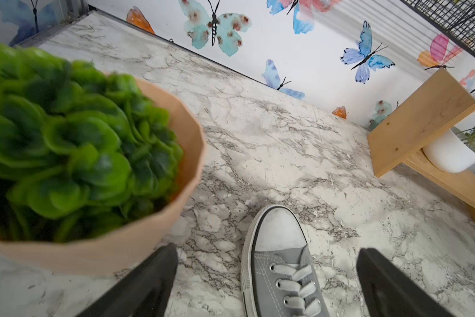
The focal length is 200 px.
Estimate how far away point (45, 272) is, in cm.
16.7
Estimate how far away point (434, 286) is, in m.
0.339
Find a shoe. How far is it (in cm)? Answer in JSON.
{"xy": [282, 276], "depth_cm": 21.7}
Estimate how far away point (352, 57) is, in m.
0.488
